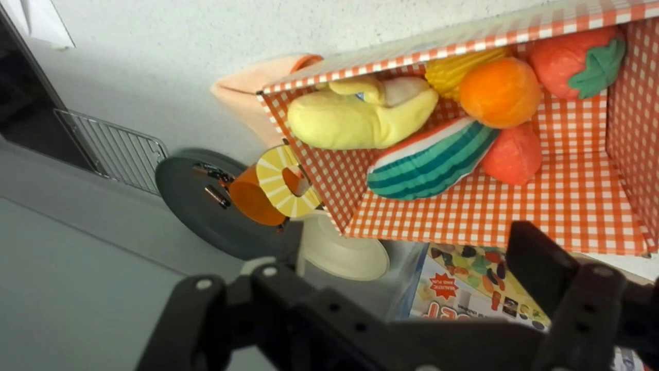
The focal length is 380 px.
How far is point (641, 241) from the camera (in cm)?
26.6
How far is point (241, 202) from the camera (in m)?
0.473
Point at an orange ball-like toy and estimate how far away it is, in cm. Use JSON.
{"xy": [499, 93], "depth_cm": 25.7}
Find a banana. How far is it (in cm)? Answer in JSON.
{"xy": [356, 115], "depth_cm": 29.9}
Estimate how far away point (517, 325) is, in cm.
9.5
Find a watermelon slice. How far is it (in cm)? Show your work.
Location: (433, 159)
Endpoints: (421, 135), (448, 188)
Span in the image = √((448 − 421)² + (188 − 135)²) = 59 px
Actual span ≈ 5.0 cm
Distance = focal length × actual span / span in the image = 380 × 5.0 / 59 = 32.2 cm
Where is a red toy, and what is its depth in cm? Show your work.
Location: (513, 155)
Endpoints: (500, 180), (532, 130)
Span in the image = √((532 − 500)² + (180 − 130)²) = 59 px
Actual span ≈ 5.0 cm
Distance = focal length × actual span / span in the image = 380 × 5.0 / 59 = 32.2 cm
